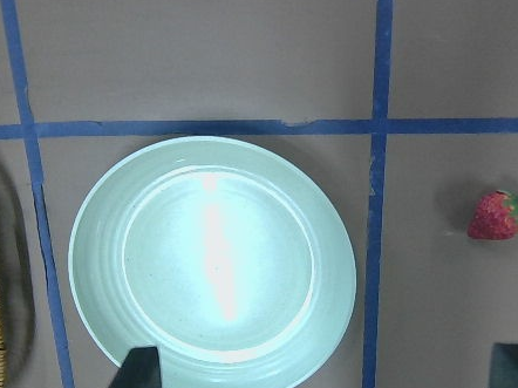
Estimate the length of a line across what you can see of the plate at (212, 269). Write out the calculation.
True span ≈ 19.5 cm
Opposite edges: (88, 192), (337, 347)
Span in pixels = √((337 - 88)² + (347 - 192)²) = 293 px
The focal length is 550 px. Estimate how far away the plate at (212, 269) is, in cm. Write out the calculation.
Depth = focal length × true span / span in pixels = 550 × 19.5 / 293 = 36.6 cm
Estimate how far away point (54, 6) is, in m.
0.347
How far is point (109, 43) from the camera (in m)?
0.351
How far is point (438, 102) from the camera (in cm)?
34.6
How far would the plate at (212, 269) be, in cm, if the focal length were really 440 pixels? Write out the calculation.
Depth = focal length × true span / span in pixels = 440 × 19.5 / 293 = 29.3 cm
